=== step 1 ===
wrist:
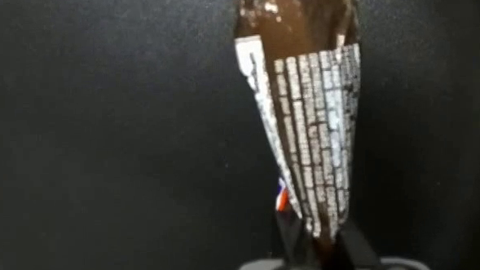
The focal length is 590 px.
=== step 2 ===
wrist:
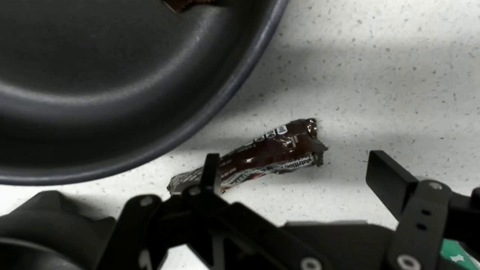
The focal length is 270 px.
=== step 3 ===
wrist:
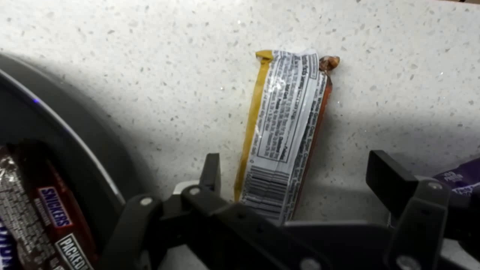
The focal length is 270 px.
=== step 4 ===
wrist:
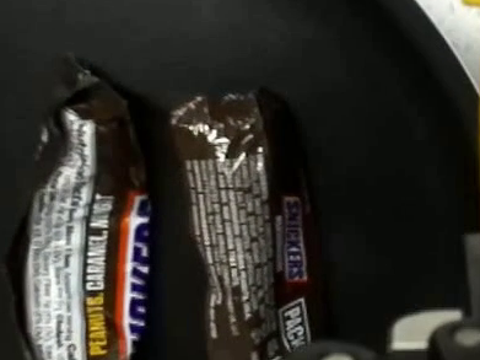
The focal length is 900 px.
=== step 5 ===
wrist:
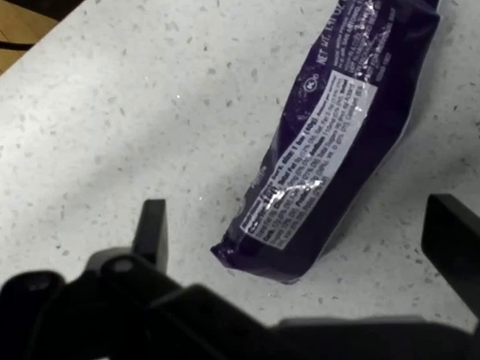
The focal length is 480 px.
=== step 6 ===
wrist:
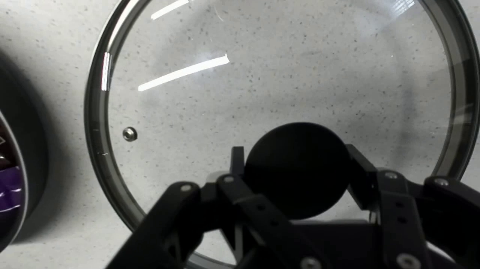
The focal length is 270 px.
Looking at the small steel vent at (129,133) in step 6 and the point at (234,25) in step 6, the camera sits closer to the point at (234,25) in step 6.
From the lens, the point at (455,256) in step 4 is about 0.29 meters away.
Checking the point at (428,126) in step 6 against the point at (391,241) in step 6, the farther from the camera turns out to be the point at (428,126) in step 6.
